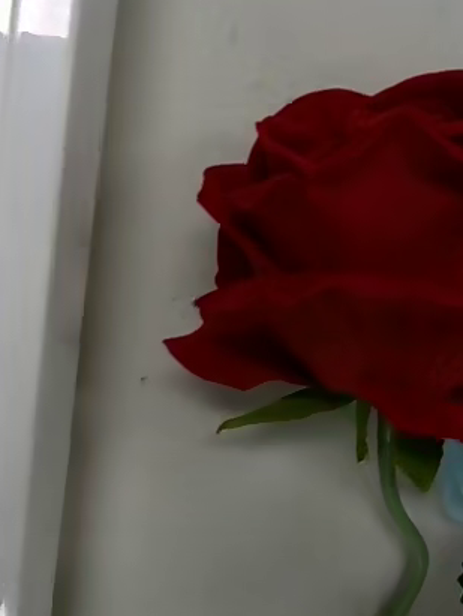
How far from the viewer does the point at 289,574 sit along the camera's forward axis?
168 mm

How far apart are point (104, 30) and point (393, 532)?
6.13 inches

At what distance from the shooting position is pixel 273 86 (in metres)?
0.159

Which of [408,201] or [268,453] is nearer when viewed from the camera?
[408,201]

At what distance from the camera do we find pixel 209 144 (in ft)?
0.518

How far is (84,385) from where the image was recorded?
0.157 metres

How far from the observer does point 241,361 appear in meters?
0.131

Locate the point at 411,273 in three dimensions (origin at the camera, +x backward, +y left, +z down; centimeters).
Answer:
(-10.2, -3.1, -0.6)

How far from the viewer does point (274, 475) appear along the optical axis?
0.544 ft

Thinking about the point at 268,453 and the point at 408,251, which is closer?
the point at 408,251

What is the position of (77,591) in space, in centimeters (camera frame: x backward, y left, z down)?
(-16.0, 4.4, 8.0)

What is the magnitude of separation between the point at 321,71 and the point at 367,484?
116mm

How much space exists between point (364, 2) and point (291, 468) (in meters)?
0.129

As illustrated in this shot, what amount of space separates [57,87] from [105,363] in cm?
7.2

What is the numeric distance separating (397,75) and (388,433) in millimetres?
99

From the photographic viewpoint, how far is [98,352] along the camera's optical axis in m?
0.157

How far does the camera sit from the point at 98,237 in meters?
0.155

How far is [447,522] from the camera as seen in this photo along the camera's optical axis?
0.174 meters

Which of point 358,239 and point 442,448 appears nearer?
point 358,239

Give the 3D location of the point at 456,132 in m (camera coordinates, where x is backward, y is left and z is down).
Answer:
(-0.098, -0.037, -0.029)

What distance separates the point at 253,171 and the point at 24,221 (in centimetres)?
4.7
